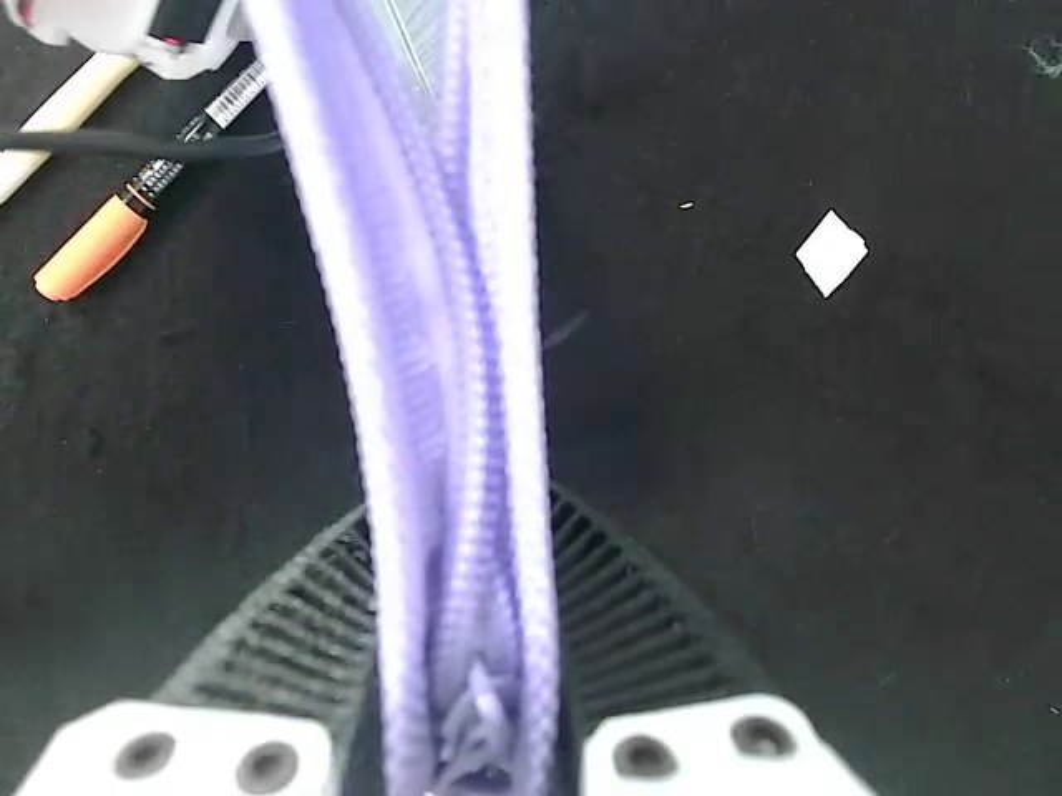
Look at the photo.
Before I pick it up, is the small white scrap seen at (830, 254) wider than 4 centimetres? No
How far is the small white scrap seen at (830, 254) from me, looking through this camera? 27.3 centimetres
